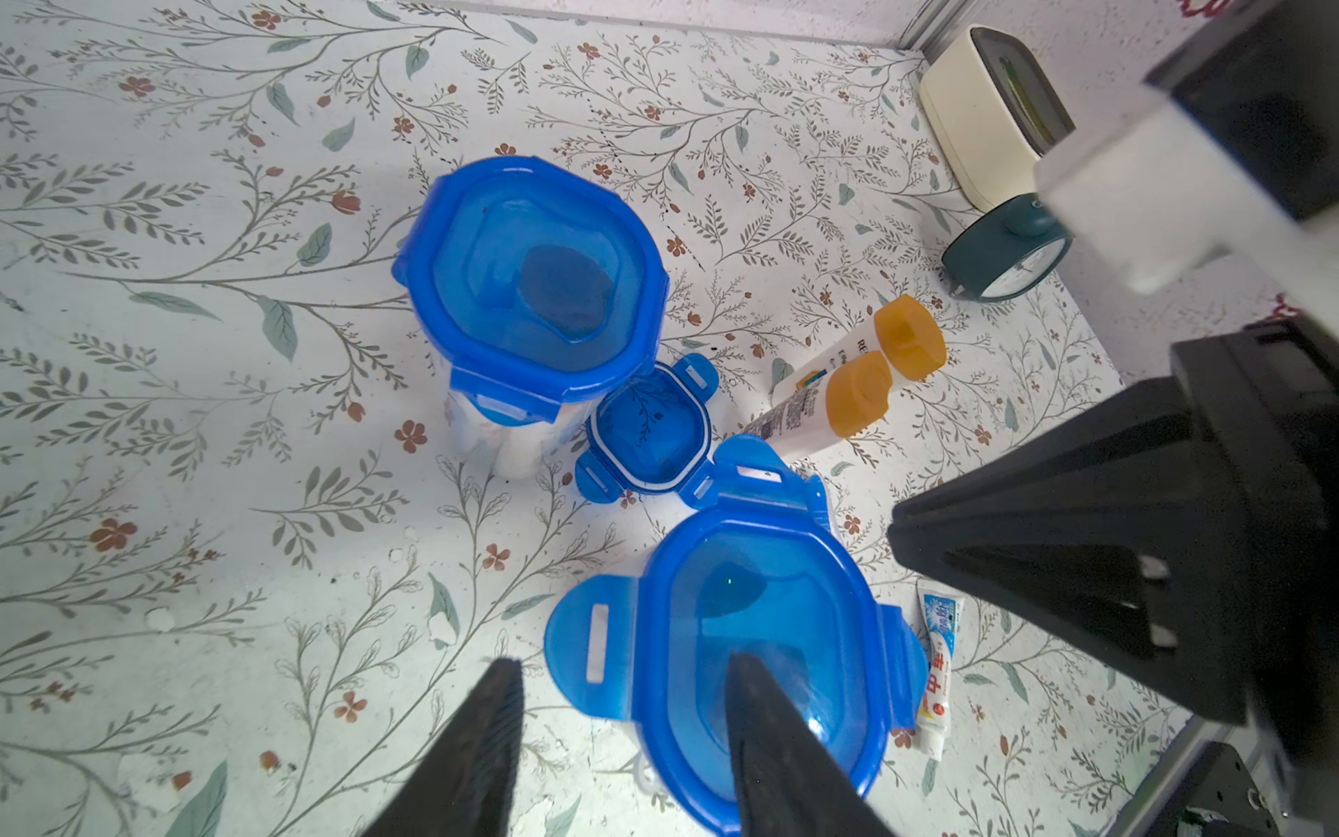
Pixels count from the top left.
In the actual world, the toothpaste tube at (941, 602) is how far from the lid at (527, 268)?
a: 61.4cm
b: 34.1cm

b

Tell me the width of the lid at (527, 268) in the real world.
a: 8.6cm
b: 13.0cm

a

